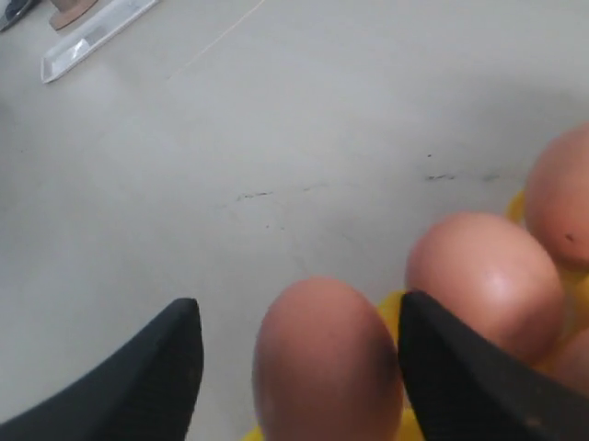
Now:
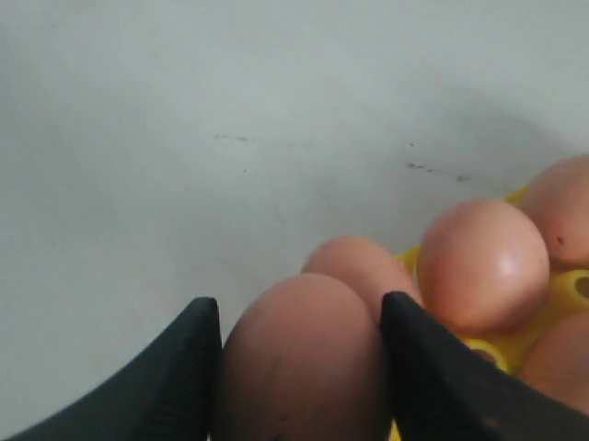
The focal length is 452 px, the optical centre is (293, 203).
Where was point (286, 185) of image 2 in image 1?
[306, 230]
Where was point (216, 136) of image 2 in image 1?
[239, 197]
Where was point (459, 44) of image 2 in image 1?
[468, 32]
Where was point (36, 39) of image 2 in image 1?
[91, 150]
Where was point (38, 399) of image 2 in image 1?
out of view
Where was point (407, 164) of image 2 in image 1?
[426, 178]
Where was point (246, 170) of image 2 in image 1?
[267, 225]
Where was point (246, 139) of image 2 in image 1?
[265, 193]
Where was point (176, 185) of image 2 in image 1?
[207, 255]
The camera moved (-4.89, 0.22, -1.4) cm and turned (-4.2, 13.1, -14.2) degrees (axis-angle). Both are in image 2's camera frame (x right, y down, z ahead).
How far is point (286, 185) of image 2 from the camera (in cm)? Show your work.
Same point in image 1: (306, 230)
Lens distortion: small
Corrected for the turn = (306, 230) rotated by (4.2, -13.1, 14.2) degrees = (199, 187)
Disparity in x = 199 - 286 = -87 px
Pixels from centre = 199 - 293 = -94 px
Depth = (focal length × move right - pixels from centre × move ahead) / disparity = (452 × (-4.89) - (-94) × (-1.4)) / (-87) = (-2210.28 - 131.6) / (-87) = -2341.88 / (-87) = 26.9 cm
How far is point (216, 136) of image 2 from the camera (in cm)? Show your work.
Same point in image 1: (239, 197)
Lens distortion: small
Corrected for the turn = (239, 197) rotated by (4.2, -13.1, 14.2) degrees = (137, 136)
Disparity in x = 137 - 216 = -79 px
Pixels from centre = 137 - 293 = -156 px
Depth = (focal length × move right - pixels from centre × move ahead) / disparity = (452 × (-4.89) - (-156) × (-1.4)) / (-79) = (-2210.28 - 218.4) / (-79) = -2428.68 / (-79) = 30.7 cm
